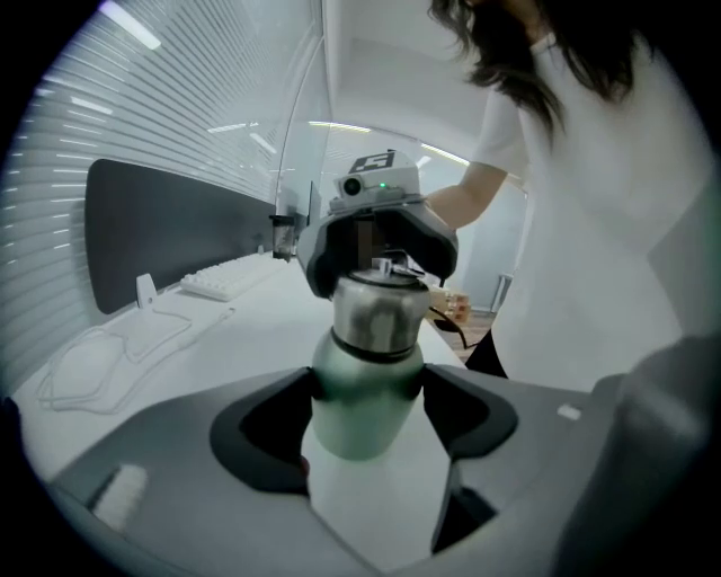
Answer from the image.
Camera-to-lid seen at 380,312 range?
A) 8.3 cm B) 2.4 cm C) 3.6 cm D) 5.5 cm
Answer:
A
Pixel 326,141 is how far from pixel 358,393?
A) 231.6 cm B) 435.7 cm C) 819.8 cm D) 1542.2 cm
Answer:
A
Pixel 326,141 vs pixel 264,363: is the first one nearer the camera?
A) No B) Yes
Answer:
A
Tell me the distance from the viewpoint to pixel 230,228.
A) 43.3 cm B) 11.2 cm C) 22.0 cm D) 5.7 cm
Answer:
A
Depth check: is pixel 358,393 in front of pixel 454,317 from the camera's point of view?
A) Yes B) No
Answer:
A
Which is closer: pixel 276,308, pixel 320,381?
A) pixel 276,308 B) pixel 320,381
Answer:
B
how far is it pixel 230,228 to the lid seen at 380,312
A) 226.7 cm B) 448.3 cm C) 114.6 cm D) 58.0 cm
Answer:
D
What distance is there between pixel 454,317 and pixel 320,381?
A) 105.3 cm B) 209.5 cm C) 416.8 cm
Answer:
B
